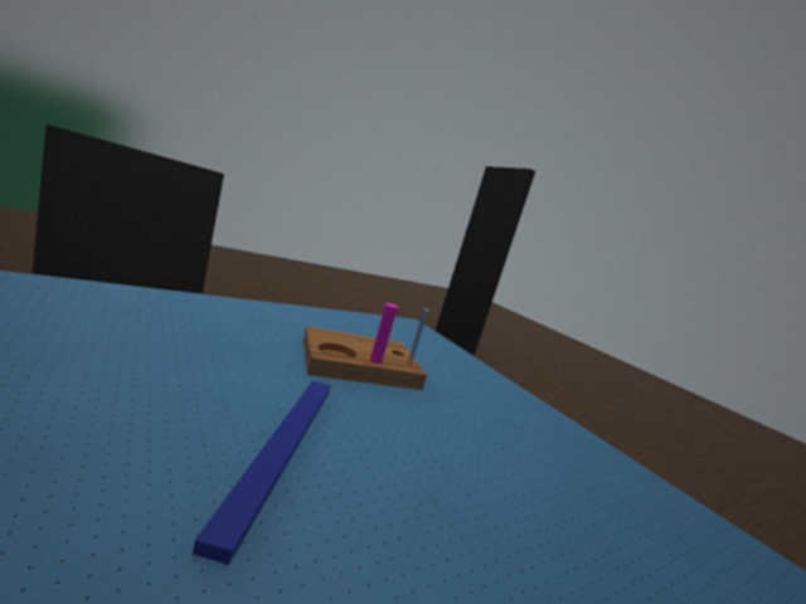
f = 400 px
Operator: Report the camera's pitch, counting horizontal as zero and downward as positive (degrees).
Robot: 11
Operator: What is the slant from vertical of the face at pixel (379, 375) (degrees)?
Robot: 1
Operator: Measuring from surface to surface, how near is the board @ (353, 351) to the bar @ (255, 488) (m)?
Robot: 0.028
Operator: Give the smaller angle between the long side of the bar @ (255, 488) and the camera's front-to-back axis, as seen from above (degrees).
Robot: 0
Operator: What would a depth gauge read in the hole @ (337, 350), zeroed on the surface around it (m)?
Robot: 0.009
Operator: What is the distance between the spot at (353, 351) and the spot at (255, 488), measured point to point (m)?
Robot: 0.235
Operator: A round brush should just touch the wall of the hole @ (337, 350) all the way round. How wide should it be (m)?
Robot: 0.044
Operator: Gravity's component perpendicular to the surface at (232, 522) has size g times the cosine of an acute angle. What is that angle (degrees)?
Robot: 0
